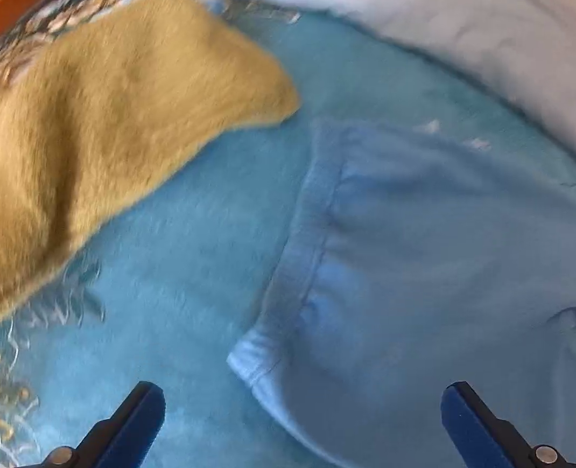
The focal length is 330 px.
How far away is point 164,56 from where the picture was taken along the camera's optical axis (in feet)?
0.69

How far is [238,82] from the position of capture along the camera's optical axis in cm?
22.1

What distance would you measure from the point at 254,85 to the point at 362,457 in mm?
262

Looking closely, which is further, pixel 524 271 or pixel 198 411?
pixel 524 271

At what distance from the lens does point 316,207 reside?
0.25m

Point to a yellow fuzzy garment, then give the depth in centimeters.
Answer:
(98,135), 19.2 centimeters

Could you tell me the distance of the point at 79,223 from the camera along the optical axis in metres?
0.19

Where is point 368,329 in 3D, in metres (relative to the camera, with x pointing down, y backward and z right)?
(0.066, -0.219, 0.056)

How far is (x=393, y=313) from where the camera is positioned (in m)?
0.23

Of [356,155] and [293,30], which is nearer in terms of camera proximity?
[356,155]

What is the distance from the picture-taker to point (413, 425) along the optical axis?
190 mm

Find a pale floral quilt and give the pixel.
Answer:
[437,12]

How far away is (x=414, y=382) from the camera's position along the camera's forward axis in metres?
0.21

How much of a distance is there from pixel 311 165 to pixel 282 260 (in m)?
0.09

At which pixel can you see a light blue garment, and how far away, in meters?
(437, 265), 0.244 meters

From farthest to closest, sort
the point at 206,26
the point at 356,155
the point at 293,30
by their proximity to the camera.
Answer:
the point at 293,30, the point at 356,155, the point at 206,26

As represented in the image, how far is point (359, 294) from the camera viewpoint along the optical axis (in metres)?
0.23

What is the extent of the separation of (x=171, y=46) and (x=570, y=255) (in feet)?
1.40

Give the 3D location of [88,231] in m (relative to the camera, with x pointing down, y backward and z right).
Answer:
(-0.006, -0.189, -0.131)

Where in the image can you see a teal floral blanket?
[174, 297]

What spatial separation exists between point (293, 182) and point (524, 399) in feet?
0.86
